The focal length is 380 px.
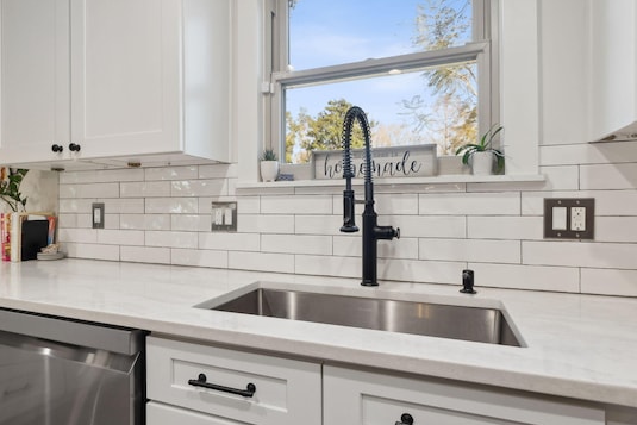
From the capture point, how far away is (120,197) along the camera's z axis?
6.13 feet

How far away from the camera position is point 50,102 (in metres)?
1.58

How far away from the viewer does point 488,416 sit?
70 cm

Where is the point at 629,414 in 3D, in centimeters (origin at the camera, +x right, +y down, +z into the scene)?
(51, 34, 66)

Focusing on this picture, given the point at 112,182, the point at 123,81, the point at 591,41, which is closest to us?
the point at 591,41

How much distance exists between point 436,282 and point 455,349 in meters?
0.64

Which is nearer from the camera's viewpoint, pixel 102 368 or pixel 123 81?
pixel 102 368

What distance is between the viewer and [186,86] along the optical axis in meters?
1.39

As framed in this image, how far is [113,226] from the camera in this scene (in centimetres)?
189

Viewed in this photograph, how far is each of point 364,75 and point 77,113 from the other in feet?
3.98

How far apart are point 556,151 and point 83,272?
1850 millimetres

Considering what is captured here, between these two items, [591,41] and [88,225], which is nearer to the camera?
[591,41]

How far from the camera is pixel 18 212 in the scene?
1.95 metres

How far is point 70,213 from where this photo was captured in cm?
199

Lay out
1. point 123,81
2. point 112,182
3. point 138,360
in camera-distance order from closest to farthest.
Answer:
point 138,360, point 123,81, point 112,182

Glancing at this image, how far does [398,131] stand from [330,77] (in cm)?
39

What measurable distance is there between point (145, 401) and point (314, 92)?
134 centimetres

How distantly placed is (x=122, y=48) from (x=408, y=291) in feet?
4.63

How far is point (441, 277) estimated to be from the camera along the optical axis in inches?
53.9

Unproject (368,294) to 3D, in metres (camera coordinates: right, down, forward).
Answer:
(0.16, 0.27, 1.27)

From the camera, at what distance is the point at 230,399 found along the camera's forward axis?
0.87 meters

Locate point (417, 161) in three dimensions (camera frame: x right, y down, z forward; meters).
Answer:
(0.37, -0.19, 1.46)

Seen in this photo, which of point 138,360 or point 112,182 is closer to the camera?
point 138,360
